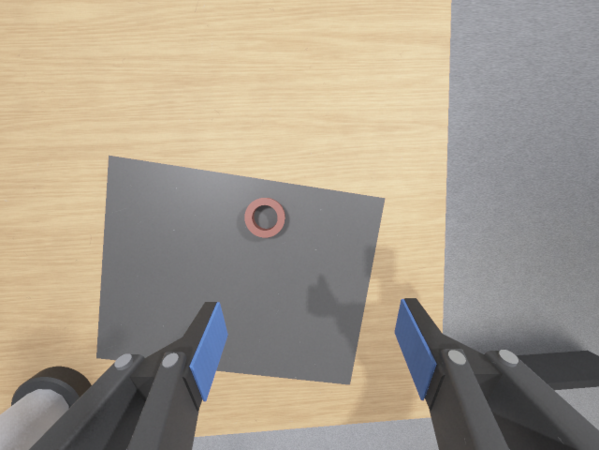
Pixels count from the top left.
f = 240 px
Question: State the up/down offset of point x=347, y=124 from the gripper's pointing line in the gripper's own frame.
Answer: Up: 5.7 cm

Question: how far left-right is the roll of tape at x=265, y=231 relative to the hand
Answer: Left: 5.0 cm

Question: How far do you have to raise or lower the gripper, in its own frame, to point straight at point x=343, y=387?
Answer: Down: 29.3 cm

